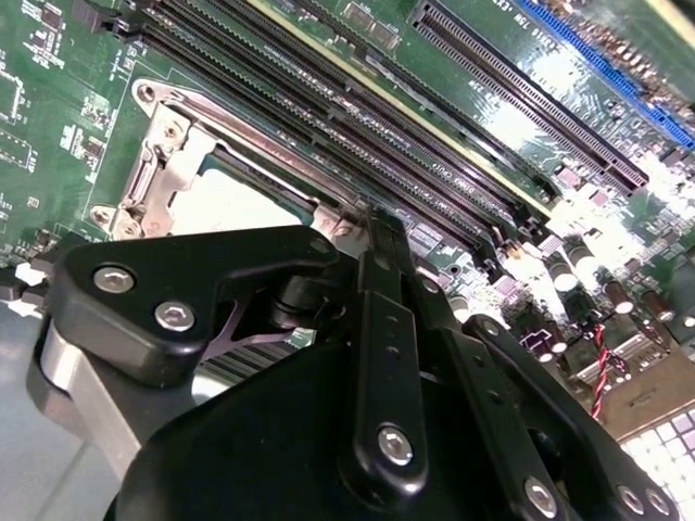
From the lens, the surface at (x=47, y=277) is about 16.8 cm away.
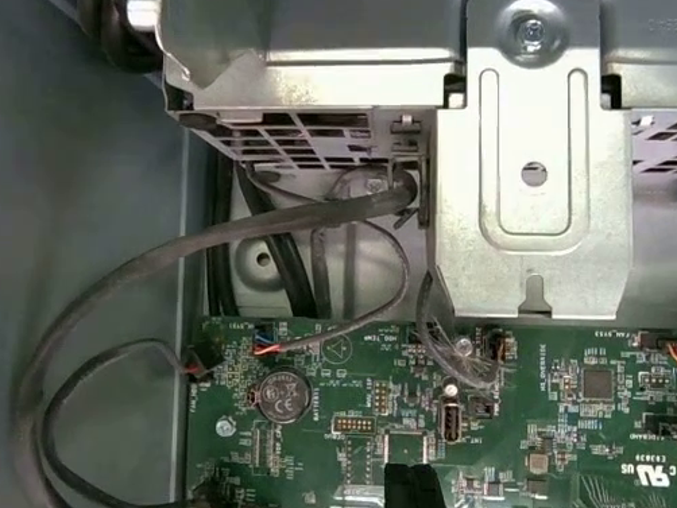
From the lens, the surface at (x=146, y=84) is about 18.4 cm away.
